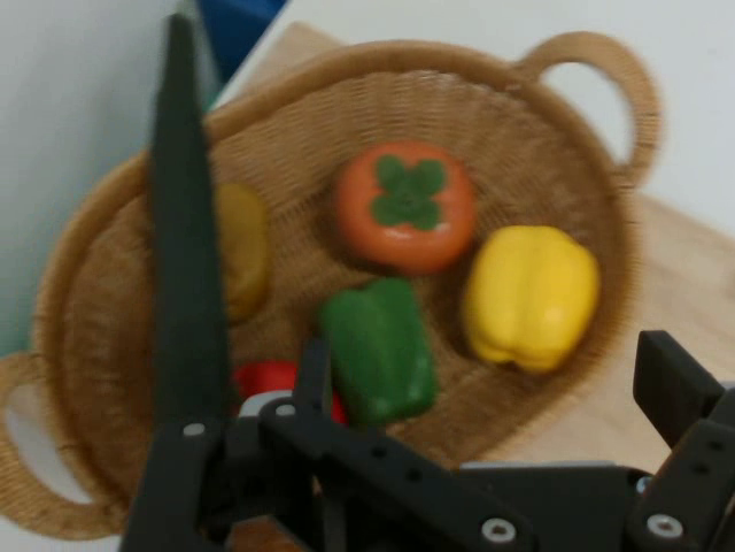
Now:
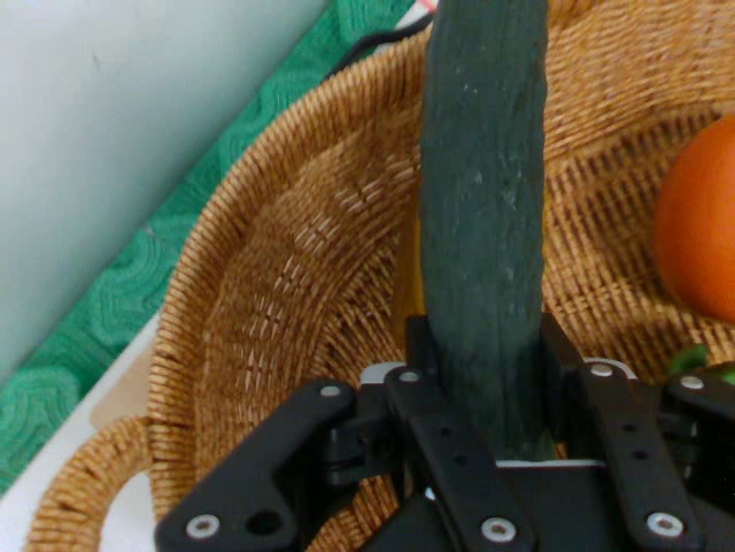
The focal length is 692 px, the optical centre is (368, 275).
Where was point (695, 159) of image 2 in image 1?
[344, 177]
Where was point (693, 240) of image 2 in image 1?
[346, 219]
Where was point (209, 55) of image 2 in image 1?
[82, 183]
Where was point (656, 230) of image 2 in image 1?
[336, 221]
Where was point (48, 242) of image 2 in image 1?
out of view
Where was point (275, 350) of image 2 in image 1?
[122, 331]
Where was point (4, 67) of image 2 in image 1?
out of view
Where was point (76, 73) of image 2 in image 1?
out of view
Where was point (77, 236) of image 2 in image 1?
out of view
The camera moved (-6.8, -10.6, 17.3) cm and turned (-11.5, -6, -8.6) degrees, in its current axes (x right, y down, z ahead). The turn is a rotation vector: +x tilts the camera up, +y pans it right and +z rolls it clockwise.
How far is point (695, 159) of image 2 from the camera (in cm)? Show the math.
Match in image 1: (344, 177)
Lens distortion: small
Without the rotation = (344, 177) rotated by (11.5, 6, 8.6) degrees = (444, 32)
Shift in x = 444 - 695 = -251 px
Pixels from centre = 444 - 368 = 76 px
Depth = (focal length * move right - pixels from centre * move ahead) / shift = (692 * (-6.8) - 76 * 17.3) / (-251) = (-4705.6 - 1314.8) / (-251) = -6020.4 / (-251) = 24.0 cm
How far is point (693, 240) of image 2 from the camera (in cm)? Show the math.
Match in image 1: (346, 219)
Lens distortion: small
Without the rotation = (346, 219) rotated by (11.5, 6, 8.6) degrees = (439, 78)
Shift in x = 439 - 693 = -254 px
Pixels from centre = 439 - 368 = 71 px
Depth = (focal length * move right - pixels from centre * move ahead) / shift = (692 * (-6.8) - 71 * 17.3) / (-254) = (-4705.6 - 1228.3) / (-254) = -5933.9 / (-254) = 23.4 cm
